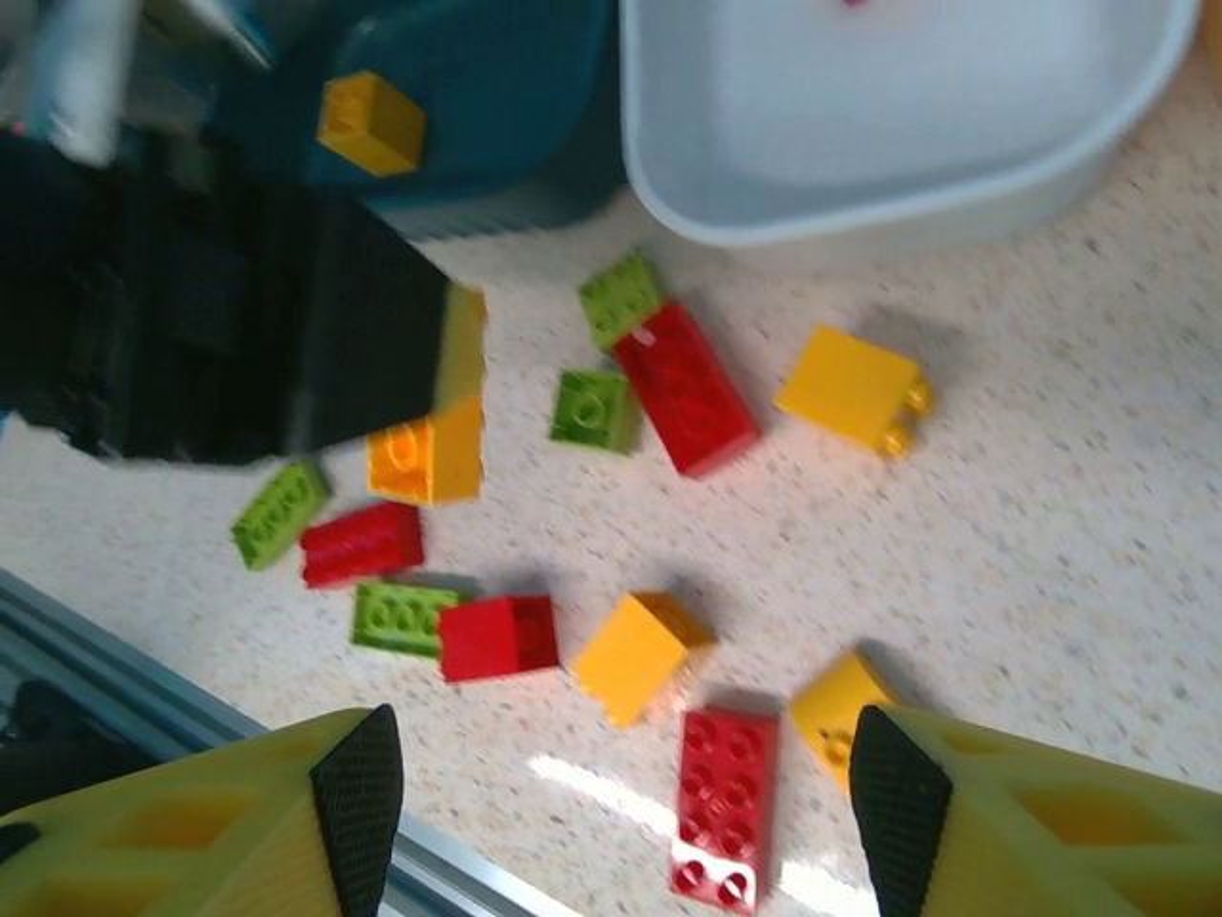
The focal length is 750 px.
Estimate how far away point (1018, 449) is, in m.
0.25
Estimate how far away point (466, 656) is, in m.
0.31
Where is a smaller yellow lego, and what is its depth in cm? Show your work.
Location: (850, 386)
Opposite edges: (799, 363), (912, 414)
Span in the image = √((912 - 799)² + (414 - 363)²) = 124 px
Actual span ≈ 4.1 cm
Distance from the camera = focal length · actual span / span in the image = 750 · 4.1 / 124 = 24.8 cm
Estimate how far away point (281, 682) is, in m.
0.40
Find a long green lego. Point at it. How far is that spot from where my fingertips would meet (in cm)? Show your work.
Where the fingertips would meet: at (624, 743), depth ≈ 9.3 cm
Long green lego: at (396, 616), depth ≈ 35.0 cm
Ahead = object depth - fingertip depth = 35.0 - 9.3 = 25.7 cm
Right of the fingertips ≈ -10.4 cm
Down from the fingertips ≈ 3.6 cm
Total distance = √(ahead² + right² + down²) = √(25.7² + (-10.4)² + 3.6²) = 28.0 cm
